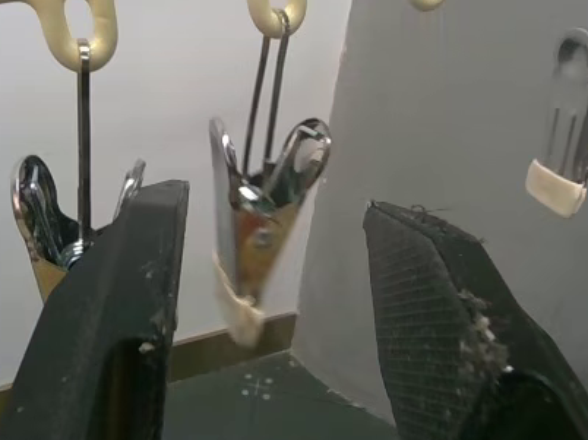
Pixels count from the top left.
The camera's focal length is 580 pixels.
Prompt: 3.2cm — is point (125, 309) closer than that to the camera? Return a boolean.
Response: False

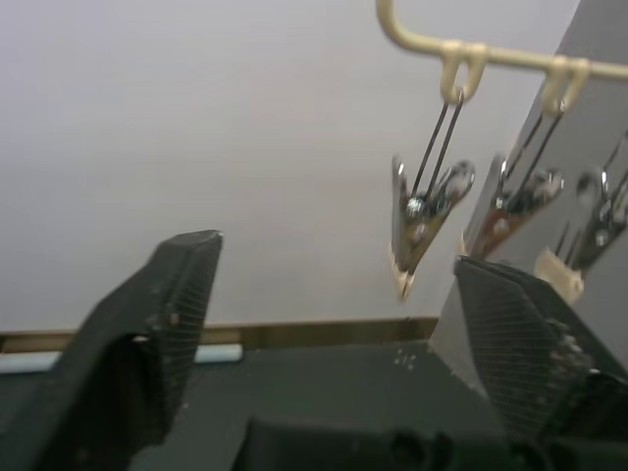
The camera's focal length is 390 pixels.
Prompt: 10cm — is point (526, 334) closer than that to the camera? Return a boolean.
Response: True

